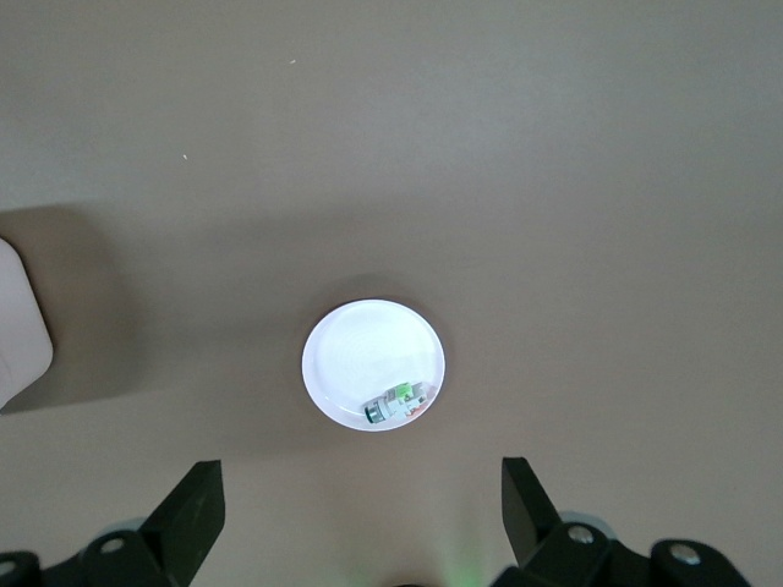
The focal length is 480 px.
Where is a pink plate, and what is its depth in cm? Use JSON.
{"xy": [355, 355], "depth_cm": 62.2}
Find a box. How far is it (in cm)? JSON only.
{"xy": [18, 330], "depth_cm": 54.4}
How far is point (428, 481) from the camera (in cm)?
68.0
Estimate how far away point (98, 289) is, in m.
0.597
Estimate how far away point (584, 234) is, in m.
0.592
